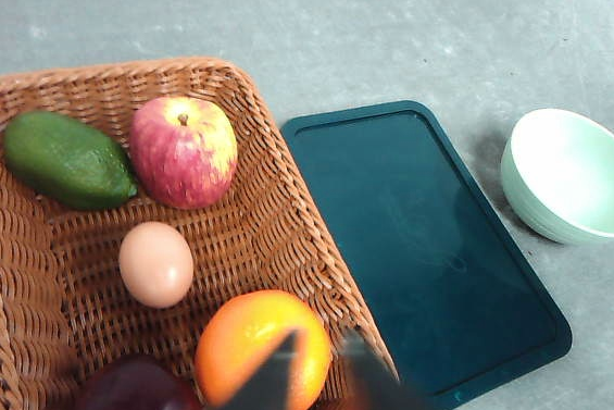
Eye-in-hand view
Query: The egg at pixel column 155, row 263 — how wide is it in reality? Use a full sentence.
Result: The span of the egg at pixel column 155, row 263 from edge to edge is 4.3cm.
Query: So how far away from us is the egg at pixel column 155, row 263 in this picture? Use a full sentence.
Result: Seen from the camera, the egg at pixel column 155, row 263 lies at a depth of 29.9cm.
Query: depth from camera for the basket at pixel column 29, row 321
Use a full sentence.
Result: From where the picture was taken, the basket at pixel column 29, row 321 is about 27.1cm away.
